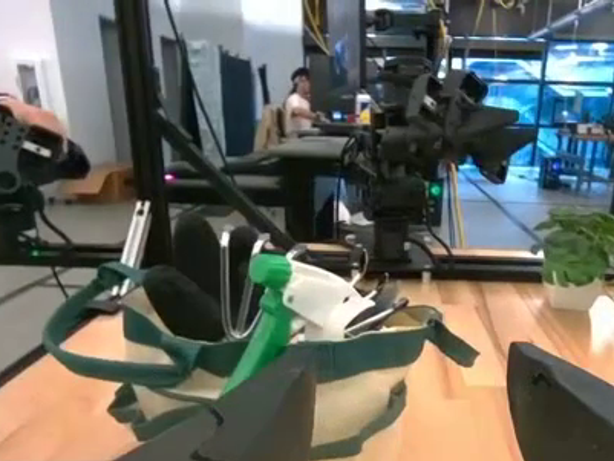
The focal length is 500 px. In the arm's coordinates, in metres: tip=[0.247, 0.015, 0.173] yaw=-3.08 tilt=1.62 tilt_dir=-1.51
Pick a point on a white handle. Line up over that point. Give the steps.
White handle: pixel (299, 291)
Spot straight below the gripper: below the image
Offset right in the image ≈ -0.041 m
Offset up in the image ≈ 0.125 m
Image right, in the arm's axes = (cos(yaw), sin(yaw)) = (cos(-3.08), sin(-3.08)) = (-0.998, -0.062)
Image up, in the arm's axes = (-sin(yaw), cos(yaw)) = (0.062, -0.998)
Move = offset right · image right + offset up · image up = -0.041 · (-0.998, -0.062) + 0.125 · (0.062, -0.998) = (0.049, -0.122) m
New position = tip + move = (0.247, 0.015) + (0.049, -0.122) = (0.296, -0.107) m
Distance to move = √(0.049² + (-0.122)²) = 0.131 m
Lined up before the move (within 0.02 m)? 0.131 ≥ 0.02, so no
